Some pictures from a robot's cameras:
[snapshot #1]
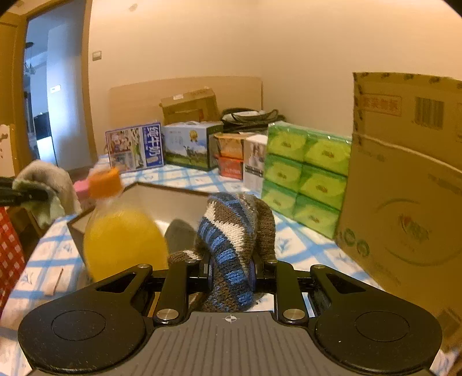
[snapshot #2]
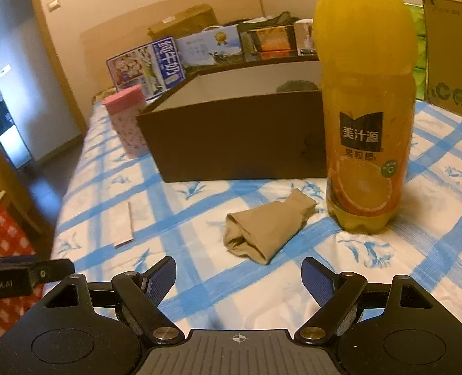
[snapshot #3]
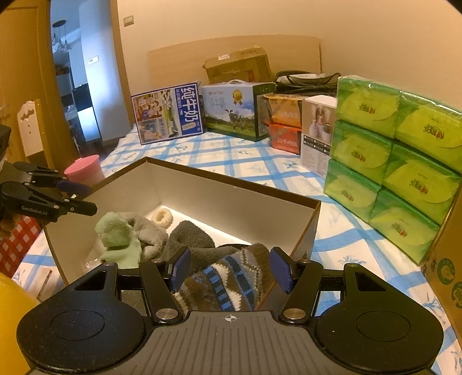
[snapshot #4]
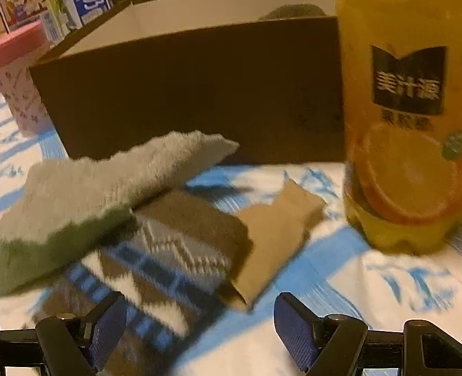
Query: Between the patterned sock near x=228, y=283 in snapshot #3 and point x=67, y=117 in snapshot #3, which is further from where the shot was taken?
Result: point x=67, y=117 in snapshot #3
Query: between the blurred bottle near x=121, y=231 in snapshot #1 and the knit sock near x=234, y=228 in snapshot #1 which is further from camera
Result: blurred bottle
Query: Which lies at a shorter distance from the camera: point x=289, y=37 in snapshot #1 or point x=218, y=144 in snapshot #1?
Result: point x=218, y=144 in snapshot #1
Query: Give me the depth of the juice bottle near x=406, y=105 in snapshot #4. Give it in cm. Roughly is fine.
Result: 16
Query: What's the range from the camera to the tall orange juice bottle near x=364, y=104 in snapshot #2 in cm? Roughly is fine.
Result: 16
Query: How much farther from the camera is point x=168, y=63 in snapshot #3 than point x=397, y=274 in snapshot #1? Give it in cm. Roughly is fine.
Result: 109
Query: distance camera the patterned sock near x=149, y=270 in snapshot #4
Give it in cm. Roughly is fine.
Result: 20
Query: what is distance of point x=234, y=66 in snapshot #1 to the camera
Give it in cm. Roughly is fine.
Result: 165
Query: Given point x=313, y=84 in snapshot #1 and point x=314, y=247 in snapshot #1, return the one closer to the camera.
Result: point x=314, y=247 in snapshot #1
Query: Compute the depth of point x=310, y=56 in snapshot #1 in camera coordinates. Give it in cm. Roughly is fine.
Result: 108
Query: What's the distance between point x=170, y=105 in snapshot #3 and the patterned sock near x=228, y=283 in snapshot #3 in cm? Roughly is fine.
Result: 78
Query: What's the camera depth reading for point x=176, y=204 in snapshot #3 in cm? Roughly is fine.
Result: 42
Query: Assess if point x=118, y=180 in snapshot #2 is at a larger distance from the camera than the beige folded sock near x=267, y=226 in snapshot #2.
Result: yes
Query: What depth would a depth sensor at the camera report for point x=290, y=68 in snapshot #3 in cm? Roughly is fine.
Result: 144
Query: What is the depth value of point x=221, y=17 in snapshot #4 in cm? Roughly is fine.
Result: 46
